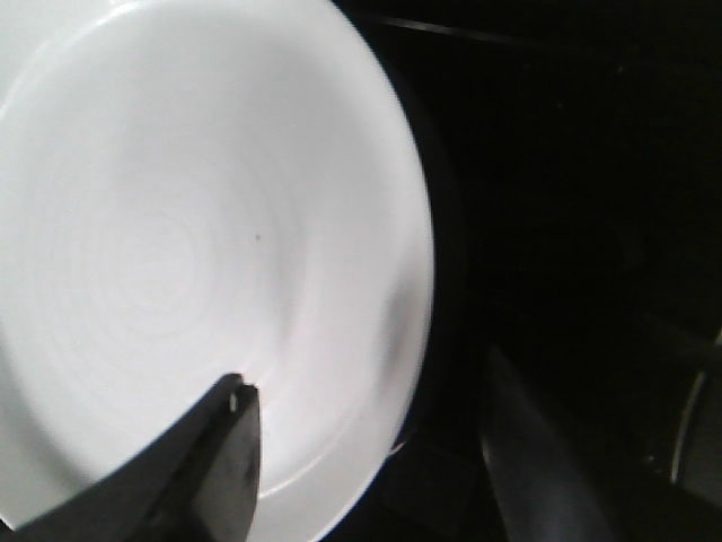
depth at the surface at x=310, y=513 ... 0.14 m
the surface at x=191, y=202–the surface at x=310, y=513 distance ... 0.09 m
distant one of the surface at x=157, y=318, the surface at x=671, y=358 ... The surface at x=157, y=318
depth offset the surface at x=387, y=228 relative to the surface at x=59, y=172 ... -0.05 m
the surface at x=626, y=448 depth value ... 0.13 m
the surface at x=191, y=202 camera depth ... 0.17 m
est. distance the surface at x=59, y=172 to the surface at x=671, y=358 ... 0.19 m
